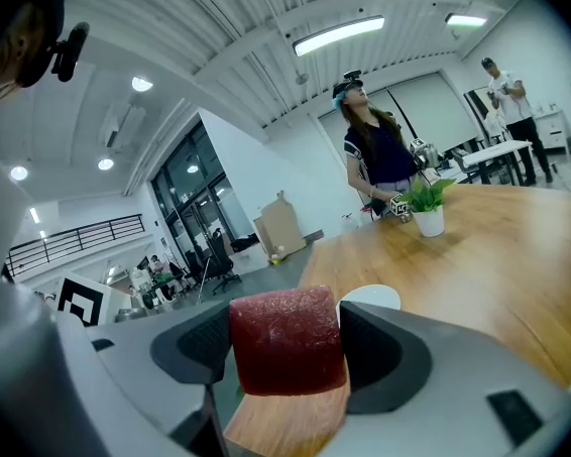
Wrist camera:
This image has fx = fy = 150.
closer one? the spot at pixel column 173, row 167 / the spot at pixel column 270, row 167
The spot at pixel column 270, row 167.
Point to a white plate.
column 369, row 298
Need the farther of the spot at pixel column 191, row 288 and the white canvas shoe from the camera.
Not in the image.
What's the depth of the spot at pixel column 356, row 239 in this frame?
~75 cm.
